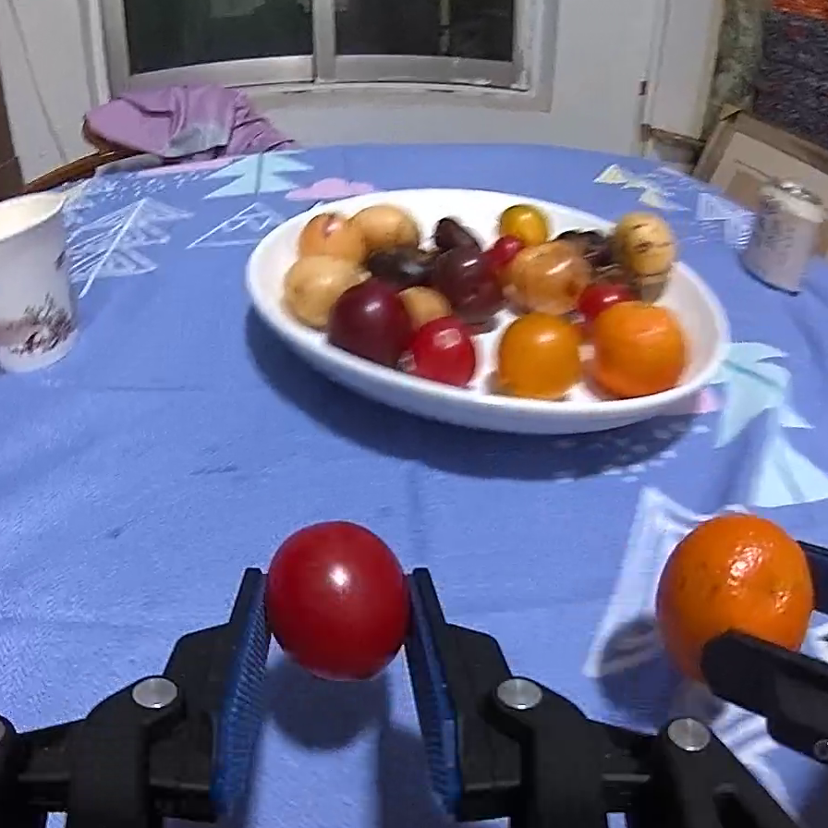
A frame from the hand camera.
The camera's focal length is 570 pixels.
Which way, right or left, should the robot turn its wrist to bring the paper cup at (x=6, y=253) to the middle of the picture?
Answer: Left.
In which direction, rightward or leftward from the camera, would a sideways sweep of the paper cup at (x=6, y=253) bring it into contact with the orange at (x=638, y=340)?
Answer: Rightward.
Which way, right or left, should the orange at (x=638, y=340) be pushed, as seen from the camera, to bring it to the middle of the picture?
Answer: Left.
If the photo were rotated 90 degrees clockwise, which would be further left: the red fruit at (x=334, y=587) or the paper cup at (x=6, y=253)?
Answer: The red fruit.
